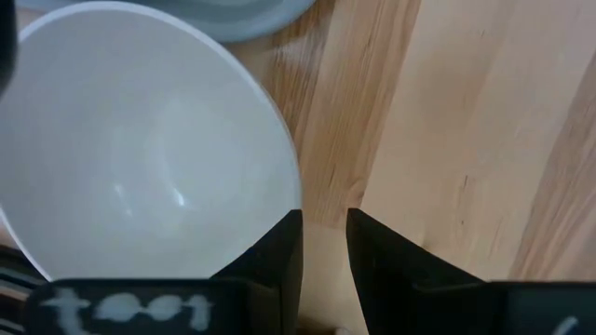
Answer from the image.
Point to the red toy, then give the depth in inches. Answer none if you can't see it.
none
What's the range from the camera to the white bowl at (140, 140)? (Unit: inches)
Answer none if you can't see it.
About 7.1 inches
